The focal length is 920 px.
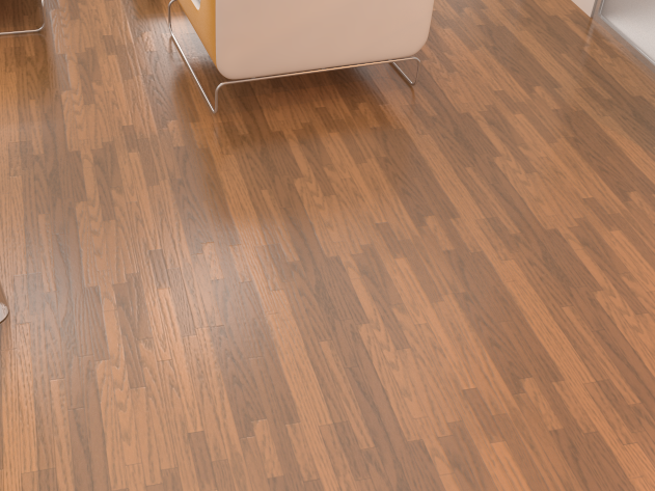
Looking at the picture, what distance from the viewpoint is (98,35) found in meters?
4.23

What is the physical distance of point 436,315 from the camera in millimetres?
2915

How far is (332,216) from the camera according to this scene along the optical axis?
3.28 m

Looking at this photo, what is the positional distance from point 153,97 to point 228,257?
3.60ft

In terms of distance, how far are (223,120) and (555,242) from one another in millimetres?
1387

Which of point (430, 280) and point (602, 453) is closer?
point (602, 453)

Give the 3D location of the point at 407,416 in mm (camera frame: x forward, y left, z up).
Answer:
(2578, -222, -478)

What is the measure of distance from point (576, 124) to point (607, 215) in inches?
24.6

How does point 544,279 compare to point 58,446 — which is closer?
point 58,446

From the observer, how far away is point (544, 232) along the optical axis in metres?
3.29

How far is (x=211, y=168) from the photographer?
3.45 meters

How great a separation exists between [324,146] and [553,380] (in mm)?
1363

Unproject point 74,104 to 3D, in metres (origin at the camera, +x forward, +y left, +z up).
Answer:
(3.75, 1.04, 0.58)

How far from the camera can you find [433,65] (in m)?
4.21

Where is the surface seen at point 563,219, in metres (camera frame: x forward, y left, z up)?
(3.36, -0.84, 0.09)

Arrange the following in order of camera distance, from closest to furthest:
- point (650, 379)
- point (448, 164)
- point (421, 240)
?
point (650, 379) → point (421, 240) → point (448, 164)

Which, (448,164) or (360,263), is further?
(448,164)

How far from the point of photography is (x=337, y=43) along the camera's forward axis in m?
3.71

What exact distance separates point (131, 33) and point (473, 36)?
161 cm

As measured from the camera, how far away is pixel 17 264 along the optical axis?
116 inches

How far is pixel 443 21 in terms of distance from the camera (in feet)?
15.0

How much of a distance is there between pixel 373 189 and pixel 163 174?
78 cm

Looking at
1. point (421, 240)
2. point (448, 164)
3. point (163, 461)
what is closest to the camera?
point (163, 461)
